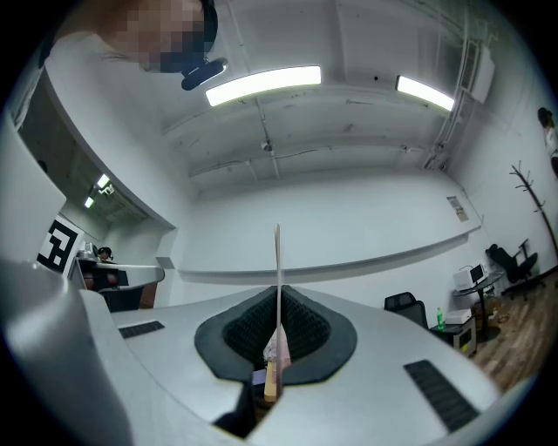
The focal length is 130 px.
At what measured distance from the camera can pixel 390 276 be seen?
4.303 feet

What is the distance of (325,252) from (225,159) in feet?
7.612

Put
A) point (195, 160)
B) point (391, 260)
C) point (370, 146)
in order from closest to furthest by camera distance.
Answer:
point (391, 260) → point (370, 146) → point (195, 160)

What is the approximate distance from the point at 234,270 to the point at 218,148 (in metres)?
2.116

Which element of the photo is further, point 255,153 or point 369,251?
point 255,153

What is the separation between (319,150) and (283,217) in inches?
48.20

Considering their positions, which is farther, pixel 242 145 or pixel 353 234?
pixel 242 145

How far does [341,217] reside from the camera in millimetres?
1730

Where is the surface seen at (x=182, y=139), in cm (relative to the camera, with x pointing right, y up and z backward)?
(-177.7, 151.6, -186.9)

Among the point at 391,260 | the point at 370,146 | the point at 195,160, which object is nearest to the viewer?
the point at 391,260

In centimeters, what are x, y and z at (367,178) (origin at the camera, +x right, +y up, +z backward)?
(157.0, 78.1, -202.5)

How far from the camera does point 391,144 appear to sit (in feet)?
5.766

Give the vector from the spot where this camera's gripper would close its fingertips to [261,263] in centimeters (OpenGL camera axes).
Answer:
(-20.8, -46.9, -149.3)

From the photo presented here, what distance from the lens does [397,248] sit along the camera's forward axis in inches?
52.75

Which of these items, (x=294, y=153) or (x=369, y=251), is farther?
(x=294, y=153)

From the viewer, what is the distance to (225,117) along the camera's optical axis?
158.5 cm

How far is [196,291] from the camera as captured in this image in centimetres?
167.0

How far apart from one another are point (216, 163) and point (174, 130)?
0.963 meters

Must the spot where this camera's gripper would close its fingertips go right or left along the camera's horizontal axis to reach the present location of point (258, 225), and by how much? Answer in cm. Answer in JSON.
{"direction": "left", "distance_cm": 29.7}

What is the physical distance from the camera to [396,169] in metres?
2.029

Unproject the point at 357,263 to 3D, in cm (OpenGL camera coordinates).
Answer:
(100.5, -53.2, -149.7)

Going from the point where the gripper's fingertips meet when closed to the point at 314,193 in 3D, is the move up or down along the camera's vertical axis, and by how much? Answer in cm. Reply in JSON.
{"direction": "up", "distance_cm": 50.2}

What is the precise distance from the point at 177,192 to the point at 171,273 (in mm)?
1423

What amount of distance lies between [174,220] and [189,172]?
109.2 cm

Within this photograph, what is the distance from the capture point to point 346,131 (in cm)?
187.0

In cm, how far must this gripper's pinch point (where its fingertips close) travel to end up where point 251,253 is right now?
166.9

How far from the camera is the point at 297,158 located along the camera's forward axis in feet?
6.992
